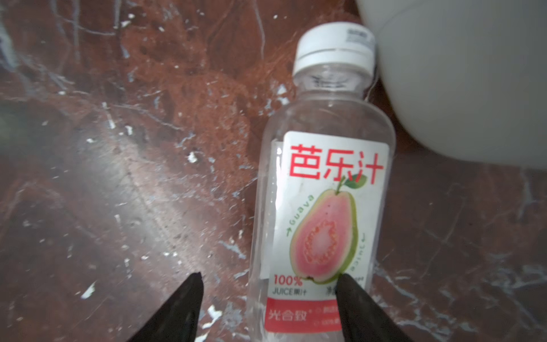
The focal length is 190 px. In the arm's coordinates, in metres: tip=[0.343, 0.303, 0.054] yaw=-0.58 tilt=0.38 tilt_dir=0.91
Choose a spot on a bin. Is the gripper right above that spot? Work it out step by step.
Bin: at (459, 74)
Where the gripper would land: (262, 242)
Offset right in the picture: about 0.076 m
Offset up in the picture: about 0.087 m
Picture right, in the arm's axes = (cos(yaw), sin(yaw)) = (cos(-0.58), sin(-0.58)) = (0.836, -0.548)
Picture up, in the arm's axes = (-sin(yaw), cos(yaw)) = (0.548, 0.836)
Move = offset right * picture right + offset up * picture up = 0.076 * (0.836, -0.548) + 0.087 * (0.548, 0.836) = (0.111, 0.031) m
New position = tip + move = (0.343, 0.303) + (0.111, 0.031) = (0.454, 0.334) m
Length of the move = sqrt(0.111^2 + 0.031^2) = 0.115 m
Lined up (within 0.02 m)? 0.115 >= 0.02, so no
